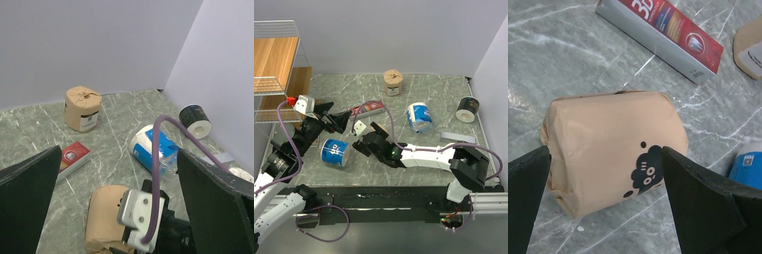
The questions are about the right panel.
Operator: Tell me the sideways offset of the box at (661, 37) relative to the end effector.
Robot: right: 7.1 centimeters
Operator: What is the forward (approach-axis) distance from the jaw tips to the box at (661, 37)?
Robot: 19.3 centimeters
